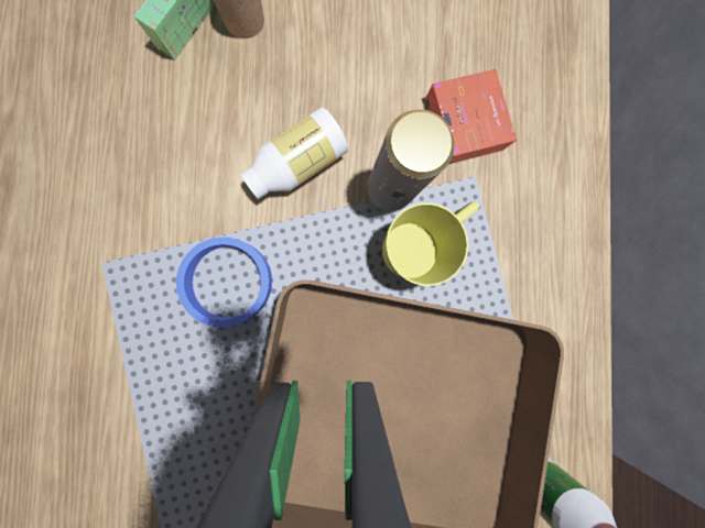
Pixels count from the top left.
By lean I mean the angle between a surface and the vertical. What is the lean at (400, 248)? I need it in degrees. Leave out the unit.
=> 90
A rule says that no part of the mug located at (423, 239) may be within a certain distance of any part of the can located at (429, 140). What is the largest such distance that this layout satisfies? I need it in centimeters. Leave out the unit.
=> 0.9
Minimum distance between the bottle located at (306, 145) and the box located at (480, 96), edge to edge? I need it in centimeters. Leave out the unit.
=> 10.6
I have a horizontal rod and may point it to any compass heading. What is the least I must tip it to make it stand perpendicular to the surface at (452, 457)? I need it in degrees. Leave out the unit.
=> 90
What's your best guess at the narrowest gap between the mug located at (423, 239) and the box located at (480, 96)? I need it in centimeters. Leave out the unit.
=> 5.3
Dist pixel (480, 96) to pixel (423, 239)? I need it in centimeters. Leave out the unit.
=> 16.3
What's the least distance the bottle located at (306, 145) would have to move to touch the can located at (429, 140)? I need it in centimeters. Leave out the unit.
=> 3.2
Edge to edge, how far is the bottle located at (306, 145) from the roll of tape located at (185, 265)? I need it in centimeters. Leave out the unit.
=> 4.6
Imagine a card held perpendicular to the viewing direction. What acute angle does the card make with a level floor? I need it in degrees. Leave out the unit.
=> 5
